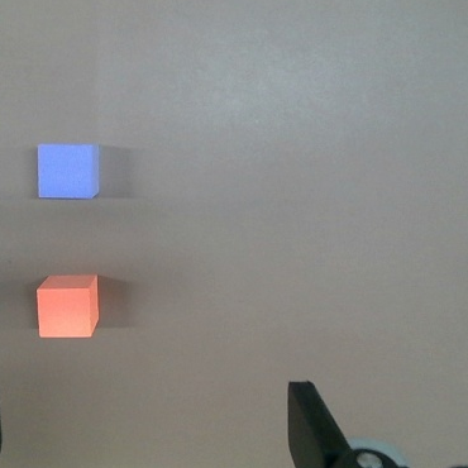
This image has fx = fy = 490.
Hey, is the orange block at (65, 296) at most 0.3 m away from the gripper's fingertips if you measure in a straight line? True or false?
false
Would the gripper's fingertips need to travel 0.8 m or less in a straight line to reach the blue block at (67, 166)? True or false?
true
